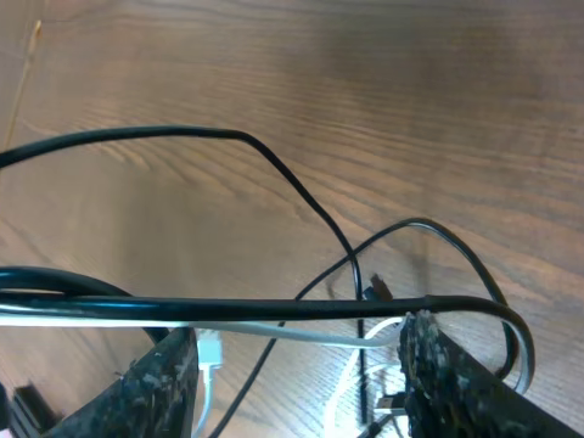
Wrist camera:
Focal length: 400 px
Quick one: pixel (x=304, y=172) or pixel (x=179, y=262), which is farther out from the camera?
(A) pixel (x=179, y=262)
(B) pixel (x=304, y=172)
(A) pixel (x=179, y=262)

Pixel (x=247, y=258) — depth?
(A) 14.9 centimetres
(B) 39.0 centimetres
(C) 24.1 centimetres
(B) 39.0 centimetres

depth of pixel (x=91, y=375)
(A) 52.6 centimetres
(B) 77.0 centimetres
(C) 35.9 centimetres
(A) 52.6 centimetres

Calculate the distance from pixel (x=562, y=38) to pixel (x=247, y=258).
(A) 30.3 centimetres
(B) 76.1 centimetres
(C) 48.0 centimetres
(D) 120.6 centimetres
(A) 30.3 centimetres

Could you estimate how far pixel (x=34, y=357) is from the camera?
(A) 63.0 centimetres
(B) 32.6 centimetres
(A) 63.0 centimetres

